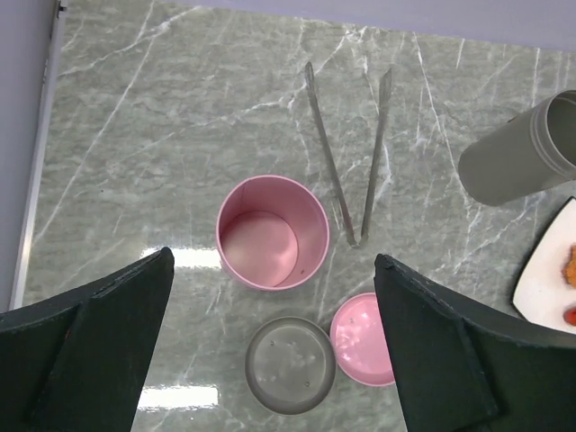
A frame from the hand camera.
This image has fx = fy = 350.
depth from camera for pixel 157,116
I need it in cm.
48.6 centimetres
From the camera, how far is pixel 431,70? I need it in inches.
22.7 inches
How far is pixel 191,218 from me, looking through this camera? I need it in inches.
18.3 inches
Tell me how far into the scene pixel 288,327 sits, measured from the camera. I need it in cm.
44.7 centimetres
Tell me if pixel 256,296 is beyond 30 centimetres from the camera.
yes
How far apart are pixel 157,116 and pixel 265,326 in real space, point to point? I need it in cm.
31.8 centimetres
